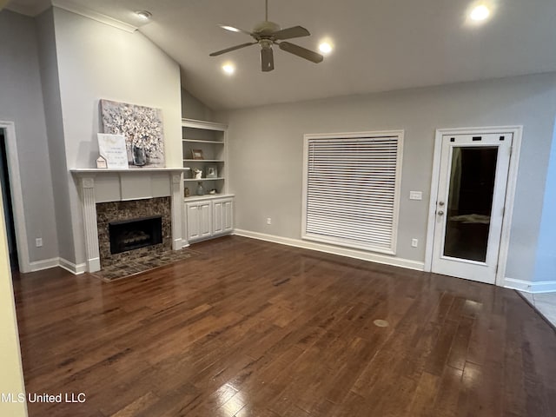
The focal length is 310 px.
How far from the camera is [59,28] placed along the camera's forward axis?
4027mm

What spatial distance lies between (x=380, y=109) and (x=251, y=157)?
9.29ft

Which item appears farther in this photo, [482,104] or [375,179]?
[375,179]

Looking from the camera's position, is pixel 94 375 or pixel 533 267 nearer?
pixel 94 375

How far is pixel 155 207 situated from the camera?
5375mm

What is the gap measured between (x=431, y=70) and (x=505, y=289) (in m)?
3.10

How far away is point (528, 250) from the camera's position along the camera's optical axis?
4.01m

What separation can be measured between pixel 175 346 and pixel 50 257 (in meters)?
3.25

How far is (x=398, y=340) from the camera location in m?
2.94

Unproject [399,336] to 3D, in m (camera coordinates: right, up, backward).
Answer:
(1.18, -1.25, -3.00)

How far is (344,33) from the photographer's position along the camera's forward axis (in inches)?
152

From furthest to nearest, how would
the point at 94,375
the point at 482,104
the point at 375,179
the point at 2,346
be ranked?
the point at 375,179 > the point at 482,104 > the point at 94,375 > the point at 2,346

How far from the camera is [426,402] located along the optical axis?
7.12 feet

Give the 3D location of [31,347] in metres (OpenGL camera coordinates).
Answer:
(-2.18, -1.23, -2.72)

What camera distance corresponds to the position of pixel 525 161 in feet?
12.8

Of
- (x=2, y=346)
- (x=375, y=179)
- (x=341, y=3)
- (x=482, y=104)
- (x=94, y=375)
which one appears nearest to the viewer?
(x=2, y=346)

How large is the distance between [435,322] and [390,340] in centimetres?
69

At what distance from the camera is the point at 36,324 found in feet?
10.2

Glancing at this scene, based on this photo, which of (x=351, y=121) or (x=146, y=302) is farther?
(x=351, y=121)

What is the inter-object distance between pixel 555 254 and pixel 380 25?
12.0ft

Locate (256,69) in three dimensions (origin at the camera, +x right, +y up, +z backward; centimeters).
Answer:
(-35, 230, -506)

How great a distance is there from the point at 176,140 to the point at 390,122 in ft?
12.1

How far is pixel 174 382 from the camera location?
233 cm
